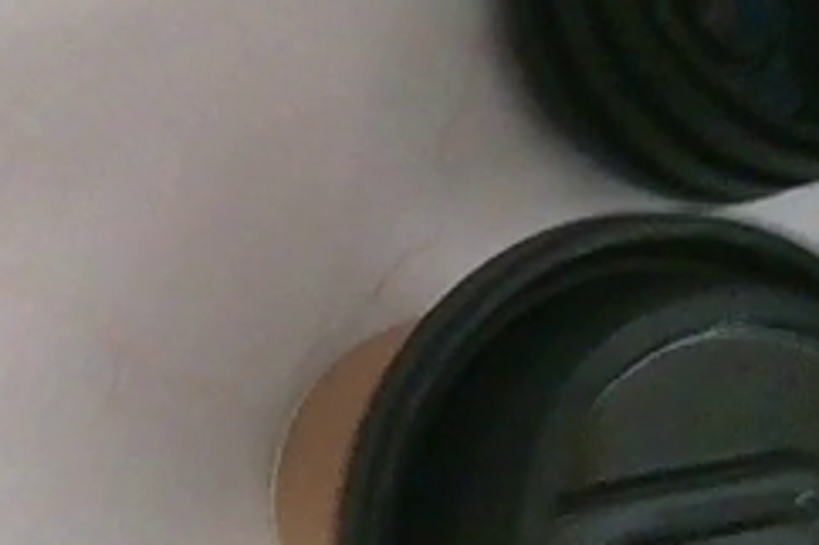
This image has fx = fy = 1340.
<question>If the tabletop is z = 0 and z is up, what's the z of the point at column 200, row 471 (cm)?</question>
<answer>approx. 0 cm</answer>
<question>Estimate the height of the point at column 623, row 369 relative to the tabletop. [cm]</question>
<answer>approx. 11 cm</answer>
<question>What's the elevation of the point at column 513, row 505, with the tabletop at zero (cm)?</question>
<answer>approx. 11 cm</answer>
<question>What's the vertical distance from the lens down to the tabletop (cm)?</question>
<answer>approx. 22 cm</answer>
